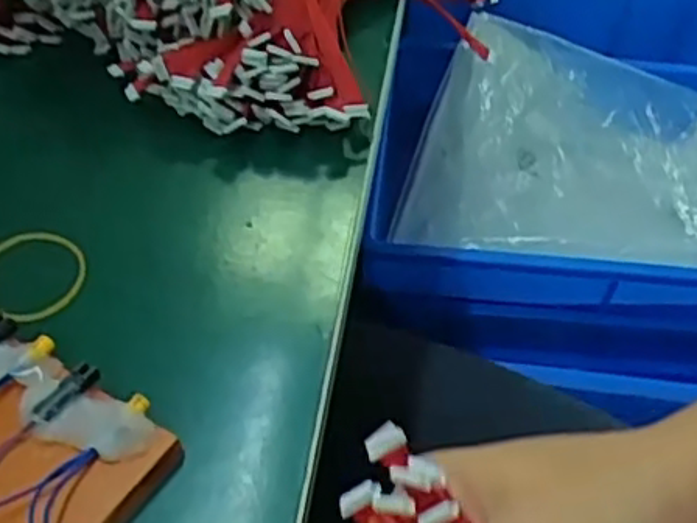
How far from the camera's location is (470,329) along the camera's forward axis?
0.801 meters

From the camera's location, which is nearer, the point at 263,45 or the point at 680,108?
the point at 263,45

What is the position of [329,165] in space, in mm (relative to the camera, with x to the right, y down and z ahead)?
(-10, -48, 449)

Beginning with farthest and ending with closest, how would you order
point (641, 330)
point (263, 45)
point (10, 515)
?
point (641, 330) → point (263, 45) → point (10, 515)

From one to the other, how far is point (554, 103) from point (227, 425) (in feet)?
1.938

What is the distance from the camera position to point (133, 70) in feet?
1.526

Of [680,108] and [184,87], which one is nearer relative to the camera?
[184,87]

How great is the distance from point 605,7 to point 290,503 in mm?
1003

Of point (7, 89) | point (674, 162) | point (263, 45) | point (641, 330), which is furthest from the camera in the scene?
point (674, 162)

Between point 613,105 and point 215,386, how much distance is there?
24.44 inches

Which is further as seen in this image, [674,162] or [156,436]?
[674,162]

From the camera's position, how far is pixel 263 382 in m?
0.358

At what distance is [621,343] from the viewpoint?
778 millimetres

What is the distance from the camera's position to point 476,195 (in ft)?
2.651

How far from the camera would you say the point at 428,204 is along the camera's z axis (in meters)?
0.820

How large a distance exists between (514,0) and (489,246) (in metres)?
0.539

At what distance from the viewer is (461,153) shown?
829 mm

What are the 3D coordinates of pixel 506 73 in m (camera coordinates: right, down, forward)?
(0.146, -0.174, 0.816)

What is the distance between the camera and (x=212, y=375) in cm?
36.5

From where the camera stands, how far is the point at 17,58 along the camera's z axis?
1.666ft

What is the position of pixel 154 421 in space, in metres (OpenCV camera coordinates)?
(-0.072, 0.059, 0.333)

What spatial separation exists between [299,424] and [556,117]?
573 millimetres

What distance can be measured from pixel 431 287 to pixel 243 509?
0.463 meters
